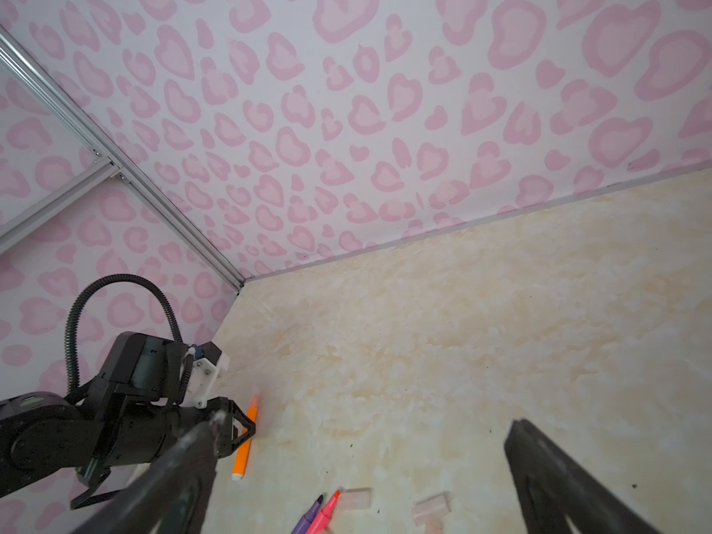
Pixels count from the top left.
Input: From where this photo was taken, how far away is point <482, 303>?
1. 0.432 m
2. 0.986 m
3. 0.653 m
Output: 1
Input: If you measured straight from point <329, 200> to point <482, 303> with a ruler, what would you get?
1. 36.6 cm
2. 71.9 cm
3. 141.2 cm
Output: 1
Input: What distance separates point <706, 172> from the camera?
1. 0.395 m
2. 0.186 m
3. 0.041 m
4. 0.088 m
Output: 1
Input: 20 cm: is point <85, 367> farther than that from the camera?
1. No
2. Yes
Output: 2
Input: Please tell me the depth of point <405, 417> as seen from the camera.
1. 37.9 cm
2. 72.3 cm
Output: 1
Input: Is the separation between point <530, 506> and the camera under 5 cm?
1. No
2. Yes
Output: 1
